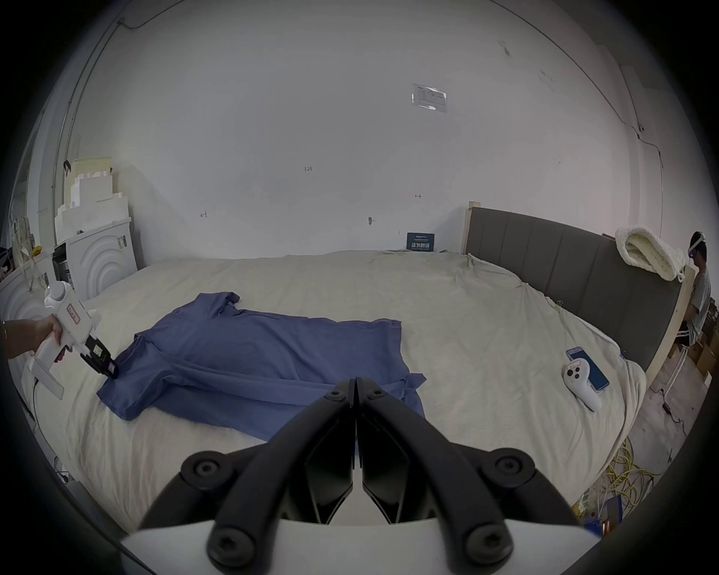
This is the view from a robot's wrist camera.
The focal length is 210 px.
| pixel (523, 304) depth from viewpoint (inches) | 21.7 |
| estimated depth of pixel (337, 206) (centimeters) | 108.3 |
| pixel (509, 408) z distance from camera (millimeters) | 267 |
